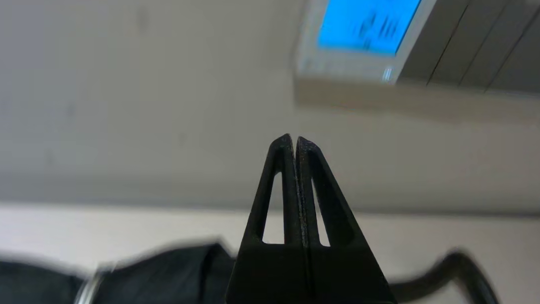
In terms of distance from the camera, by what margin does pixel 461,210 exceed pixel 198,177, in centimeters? Around 9.3 cm deeper.
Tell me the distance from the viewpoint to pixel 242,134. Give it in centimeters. It's 31.8 cm away.
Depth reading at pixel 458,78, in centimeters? I'd say 27.8 cm.
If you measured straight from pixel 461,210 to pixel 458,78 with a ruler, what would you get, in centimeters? Somewhere around 24.5 cm.
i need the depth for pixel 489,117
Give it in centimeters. About 33.3 cm from the camera.
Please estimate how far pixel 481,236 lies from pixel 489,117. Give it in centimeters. Roughly 15.5 cm.
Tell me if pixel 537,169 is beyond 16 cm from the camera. Yes
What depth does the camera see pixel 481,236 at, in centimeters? 39.3 cm from the camera.
